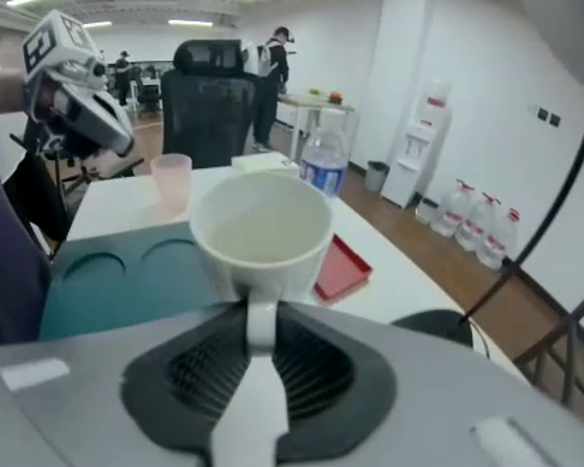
* **the spot at (x=388, y=74) behind the spot at (x=201, y=57) (depth):** 1.21 m
* **the cup at pixel (x=260, y=221) camera distance:** 0.14 m
* **the spot at (x=150, y=78) camera distance:** 3.16 m
